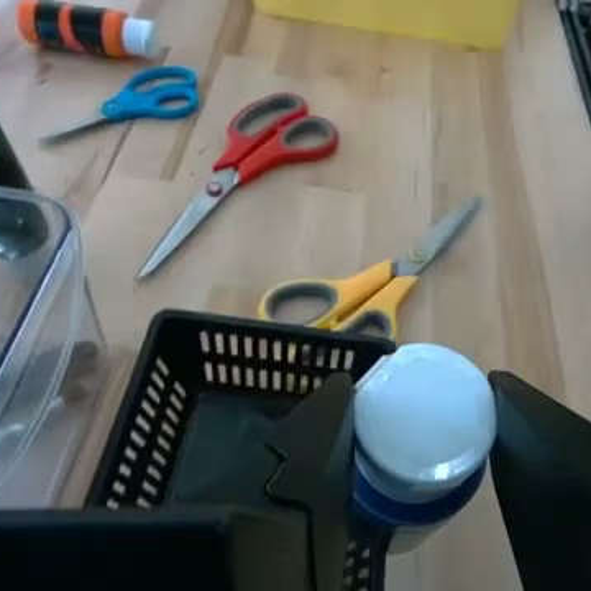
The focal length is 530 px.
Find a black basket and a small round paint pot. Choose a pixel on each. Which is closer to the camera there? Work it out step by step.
Black basket: at (197, 394), depth ≈ 27.0 cm
Small round paint pot: at (419, 429), depth ≈ 9.2 cm
Depths: 9.2 < 27.0
Answer: small round paint pot
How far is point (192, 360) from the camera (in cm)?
25.7
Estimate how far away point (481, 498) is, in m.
0.266
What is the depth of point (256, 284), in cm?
32.1
